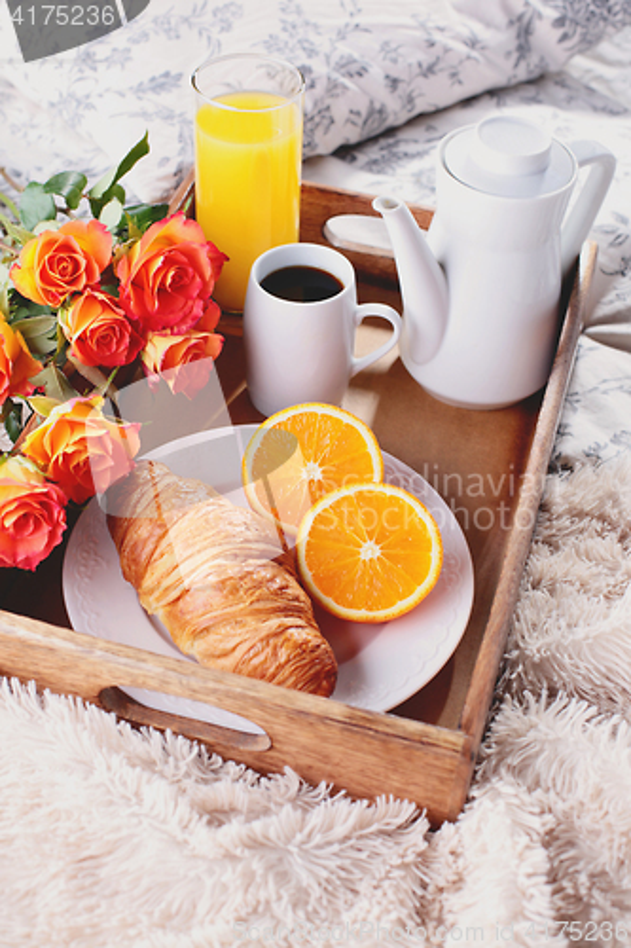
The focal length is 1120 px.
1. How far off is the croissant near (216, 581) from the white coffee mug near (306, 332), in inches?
roughly 6.2 inches
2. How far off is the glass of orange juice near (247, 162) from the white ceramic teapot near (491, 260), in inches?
roughly 6.3 inches
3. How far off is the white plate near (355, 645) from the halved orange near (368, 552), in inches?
roughly 1.8 inches
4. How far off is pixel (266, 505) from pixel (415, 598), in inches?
roughly 3.8 inches
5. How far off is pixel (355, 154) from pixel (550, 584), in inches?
roughly 17.9 inches
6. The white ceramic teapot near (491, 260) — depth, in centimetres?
The white ceramic teapot near (491, 260) sits about 60.8 centimetres away.
